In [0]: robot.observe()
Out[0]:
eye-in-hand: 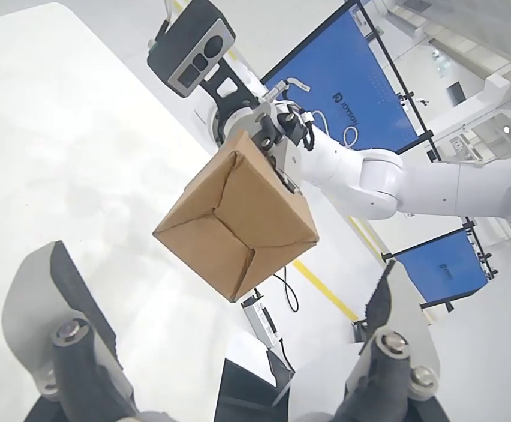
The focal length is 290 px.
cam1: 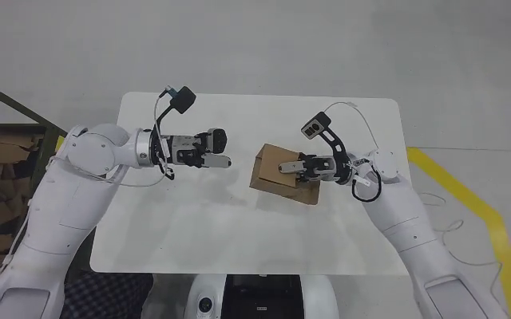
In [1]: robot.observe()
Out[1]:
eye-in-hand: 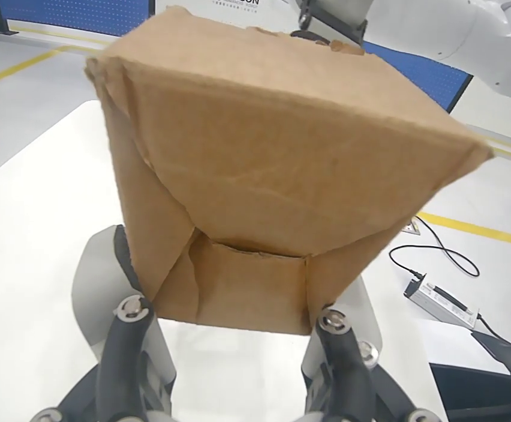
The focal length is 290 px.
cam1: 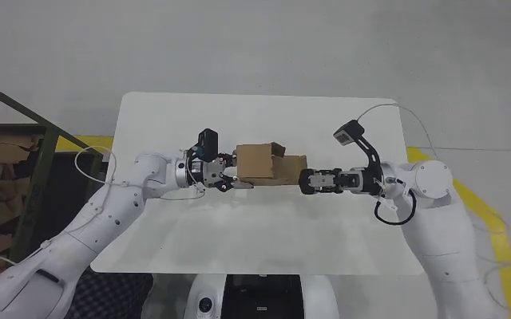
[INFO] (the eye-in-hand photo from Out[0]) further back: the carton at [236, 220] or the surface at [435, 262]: surface at [435, 262]
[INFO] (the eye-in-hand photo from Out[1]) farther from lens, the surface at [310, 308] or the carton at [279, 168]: surface at [310, 308]
